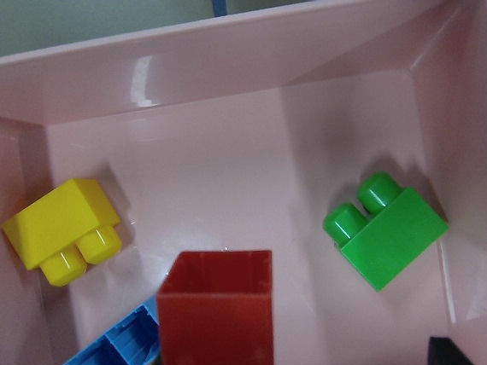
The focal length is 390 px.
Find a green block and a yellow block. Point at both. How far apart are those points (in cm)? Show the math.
Green block: at (380, 242), depth ≈ 26.0 cm
Yellow block: at (65, 230), depth ≈ 26.9 cm
Gap in the image plane ≈ 21.2 cm
Depth gap = 26.9 − 26.0 = 0.9 cm
Distance = √(gap in the image plane² + depth gap²) = √(21.2² + 0.9²) = 21.2 cm
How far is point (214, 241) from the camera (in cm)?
29.6
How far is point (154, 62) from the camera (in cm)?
22.8
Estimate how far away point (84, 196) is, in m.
0.270
